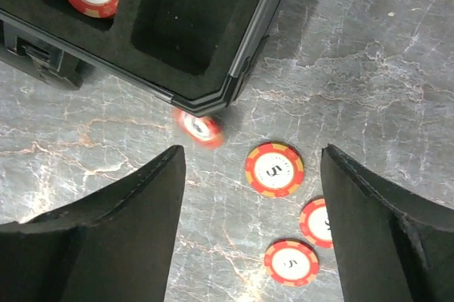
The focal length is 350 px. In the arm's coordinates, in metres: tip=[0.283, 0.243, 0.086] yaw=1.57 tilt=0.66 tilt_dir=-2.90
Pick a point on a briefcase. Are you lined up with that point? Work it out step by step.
Briefcase: pixel (231, 83)
Spot straight below the gripper: (275, 108)
Offset right in the image: about -0.014 m
Offset up in the image: about 0.026 m
Image right, in the arm's axes = (cos(yaw), sin(yaw)) = (cos(1.57), sin(1.57)) = (0.001, 1.000)
Image up, in the arm's axes = (-sin(yaw), cos(yaw)) = (-1.000, 0.001)
Move = offset right * image right + offset up * image up = -0.014 * (0.001, 1.000) + 0.026 * (-1.000, 0.001) = (-0.026, -0.014) m
Target = tip + move = (0.283, 0.243) + (-0.026, -0.014) = (0.257, 0.229) m
Length of the move = sqrt((-0.026)^2 + (-0.014)^2) = 0.030 m
Lined up (within 0.02 m)? 0.030 >= 0.02, so no
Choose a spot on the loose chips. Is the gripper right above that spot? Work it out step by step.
Loose chips: pixel (275, 169)
Spot straight below the gripper: (275, 108)
Offset right in the image: about 0.001 m
Offset up in the image: about -0.042 m
Image right, in the arm's axes = (cos(yaw), sin(yaw)) = (cos(1.57), sin(1.57)) = (0.001, 1.000)
Image up, in the arm's axes = (-sin(yaw), cos(yaw)) = (-1.000, 0.001)
Move = offset right * image right + offset up * image up = 0.001 * (0.001, 1.000) + (-0.042) * (-1.000, 0.001) = (0.042, 0.001) m
Target = tip + move = (0.283, 0.243) + (0.042, 0.001) = (0.325, 0.244) m
Length of the move = sqrt(0.042^2 + 0.001^2) = 0.042 m
Lined up (within 0.02 m)? 0.042 >= 0.02, so no
